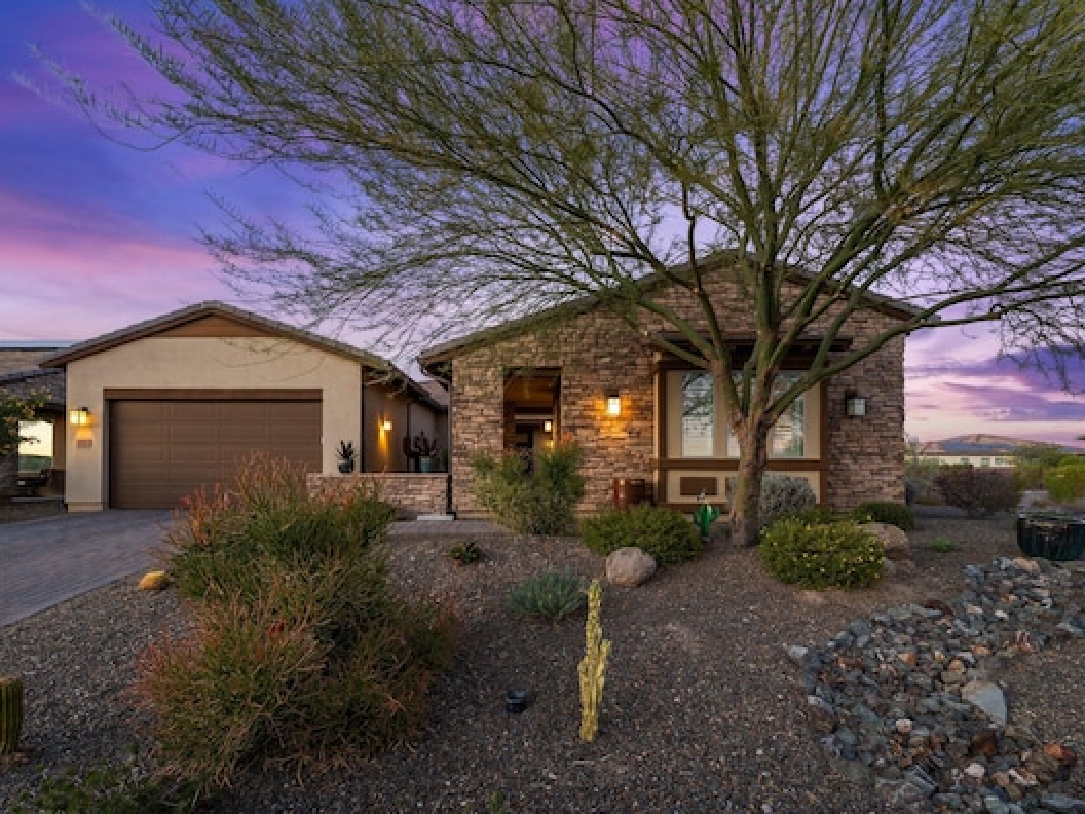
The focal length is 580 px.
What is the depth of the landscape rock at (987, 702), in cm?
379.7
